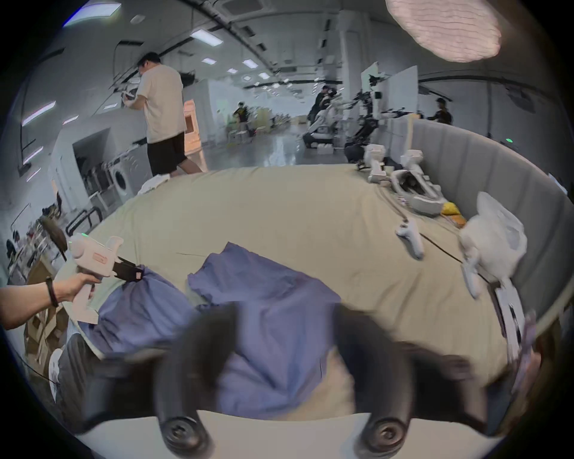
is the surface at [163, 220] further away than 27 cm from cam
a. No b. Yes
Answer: b
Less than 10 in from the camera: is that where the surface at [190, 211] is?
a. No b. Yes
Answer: a
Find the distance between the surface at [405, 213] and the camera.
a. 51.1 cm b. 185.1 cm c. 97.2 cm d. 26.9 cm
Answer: a
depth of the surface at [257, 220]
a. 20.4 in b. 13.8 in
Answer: a
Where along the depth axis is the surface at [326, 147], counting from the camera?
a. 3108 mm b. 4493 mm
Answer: a
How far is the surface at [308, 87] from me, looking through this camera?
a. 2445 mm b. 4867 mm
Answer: b
